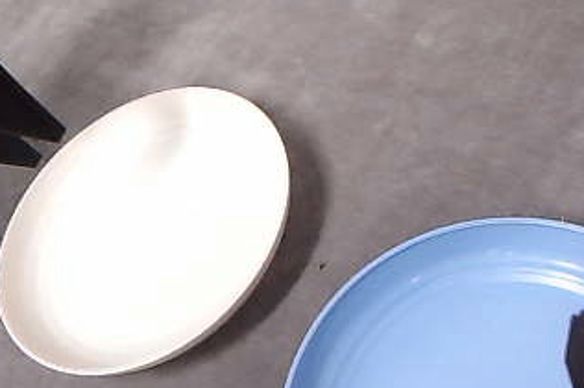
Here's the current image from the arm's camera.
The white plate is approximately 19.4 cm in width.
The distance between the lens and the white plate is 51.9 cm.
